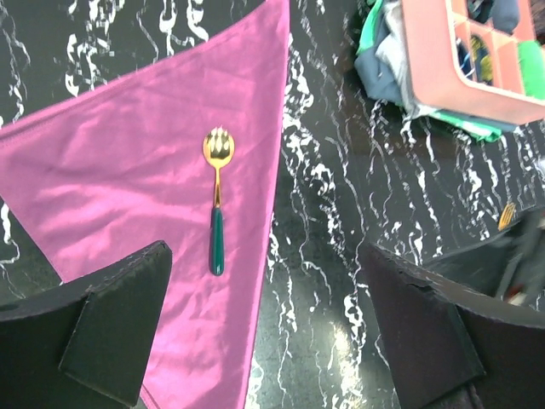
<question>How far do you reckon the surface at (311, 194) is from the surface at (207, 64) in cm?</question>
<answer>23.1cm</answer>
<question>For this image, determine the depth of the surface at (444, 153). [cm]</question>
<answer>58.3cm</answer>
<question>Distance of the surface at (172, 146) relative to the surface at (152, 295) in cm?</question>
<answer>32.2cm</answer>
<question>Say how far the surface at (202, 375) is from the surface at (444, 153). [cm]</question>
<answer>52.1cm</answer>
